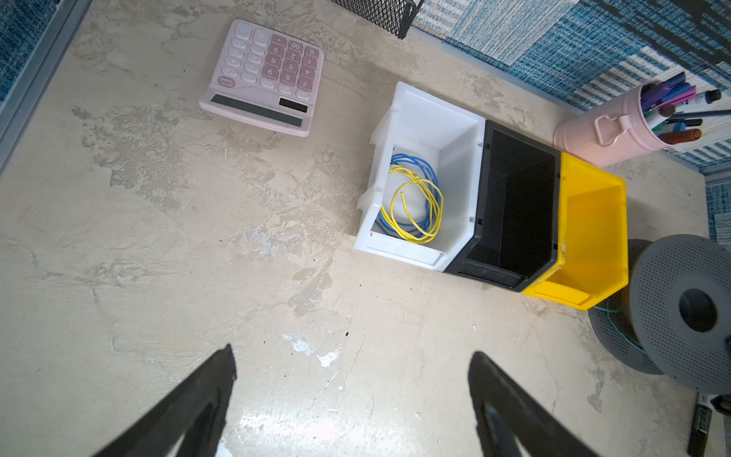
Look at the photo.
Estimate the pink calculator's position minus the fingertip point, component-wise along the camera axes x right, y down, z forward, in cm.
[-10.4, -21.6, 21.8]
